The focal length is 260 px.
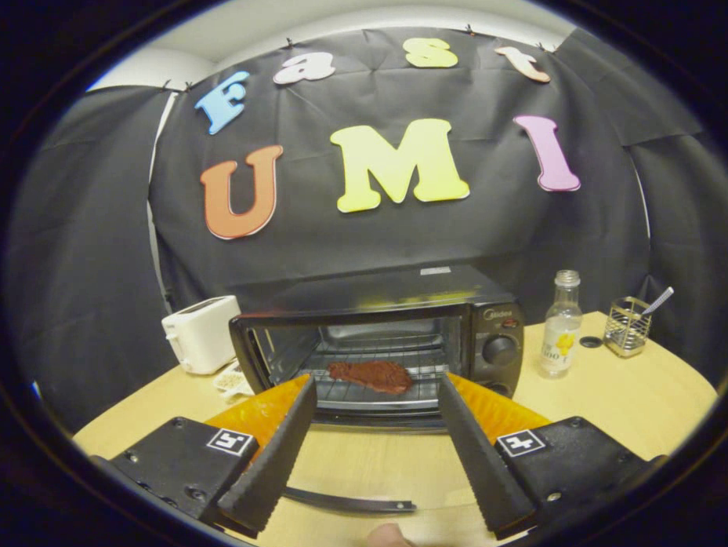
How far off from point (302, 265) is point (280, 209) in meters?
0.187

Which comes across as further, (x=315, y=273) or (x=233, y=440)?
(x=315, y=273)

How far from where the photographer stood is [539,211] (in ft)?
1.890

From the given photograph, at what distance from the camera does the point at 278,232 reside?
64.6 cm

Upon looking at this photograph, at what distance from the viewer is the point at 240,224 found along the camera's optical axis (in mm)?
656

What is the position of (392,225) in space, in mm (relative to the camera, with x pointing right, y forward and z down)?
(73, 629, -139)

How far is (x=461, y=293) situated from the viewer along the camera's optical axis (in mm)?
277

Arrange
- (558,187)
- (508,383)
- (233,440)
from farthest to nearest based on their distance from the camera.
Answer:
1. (558,187)
2. (508,383)
3. (233,440)

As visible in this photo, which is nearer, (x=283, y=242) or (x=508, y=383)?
(x=508, y=383)

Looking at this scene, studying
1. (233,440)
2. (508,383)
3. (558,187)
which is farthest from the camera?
(558,187)

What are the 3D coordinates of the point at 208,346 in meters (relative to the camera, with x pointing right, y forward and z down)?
(-0.419, 0.550, 0.214)

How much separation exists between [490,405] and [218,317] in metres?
0.690

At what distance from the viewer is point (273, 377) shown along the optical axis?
0.336 metres

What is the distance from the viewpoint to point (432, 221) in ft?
2.027

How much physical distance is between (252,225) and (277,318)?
0.481 m

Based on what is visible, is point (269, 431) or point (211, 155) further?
point (211, 155)

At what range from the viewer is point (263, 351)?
33.0cm

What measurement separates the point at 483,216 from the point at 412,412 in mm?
561

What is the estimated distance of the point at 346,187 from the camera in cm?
63.5

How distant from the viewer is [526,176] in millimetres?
565

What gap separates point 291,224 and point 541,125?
0.869m

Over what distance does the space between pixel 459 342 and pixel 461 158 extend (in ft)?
1.904

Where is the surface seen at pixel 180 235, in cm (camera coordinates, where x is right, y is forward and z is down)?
(-60.1, 65.3, -14.8)
